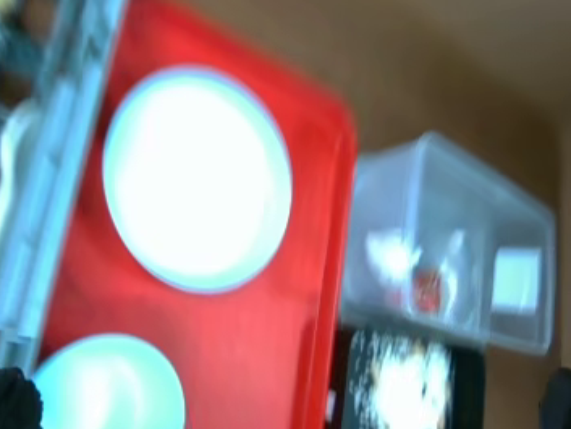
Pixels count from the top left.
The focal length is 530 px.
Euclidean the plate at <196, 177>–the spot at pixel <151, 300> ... 0.112m.
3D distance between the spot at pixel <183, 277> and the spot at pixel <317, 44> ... 0.311m.
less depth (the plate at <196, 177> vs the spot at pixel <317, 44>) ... The plate at <196, 177>.
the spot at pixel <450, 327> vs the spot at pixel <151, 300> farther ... The spot at pixel <450, 327>.
